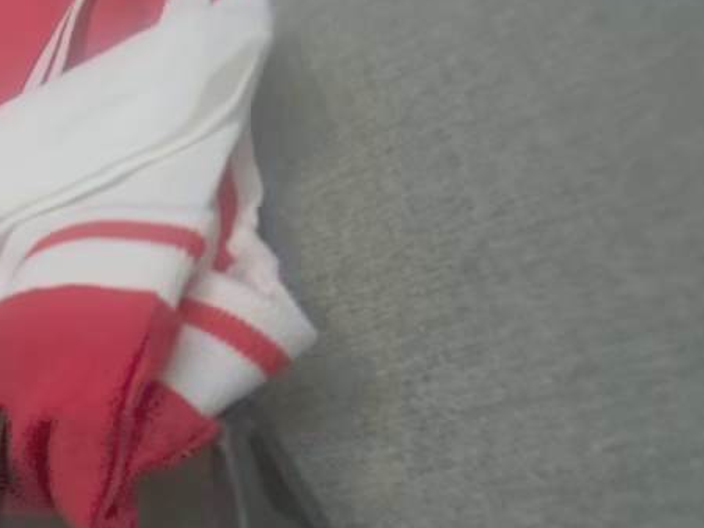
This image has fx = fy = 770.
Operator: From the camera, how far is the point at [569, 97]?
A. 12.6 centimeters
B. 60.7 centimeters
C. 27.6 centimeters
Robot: A. 12.6 centimeters
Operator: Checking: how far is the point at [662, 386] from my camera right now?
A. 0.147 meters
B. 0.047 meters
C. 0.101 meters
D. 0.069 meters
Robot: C. 0.101 meters
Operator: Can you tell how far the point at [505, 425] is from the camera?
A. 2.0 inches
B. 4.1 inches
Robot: B. 4.1 inches
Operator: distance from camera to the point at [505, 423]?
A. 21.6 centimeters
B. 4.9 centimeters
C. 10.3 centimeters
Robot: C. 10.3 centimeters
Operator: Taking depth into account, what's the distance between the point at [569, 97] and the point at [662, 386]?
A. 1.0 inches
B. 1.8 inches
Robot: B. 1.8 inches
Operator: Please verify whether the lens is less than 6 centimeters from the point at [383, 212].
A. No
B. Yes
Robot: A. No
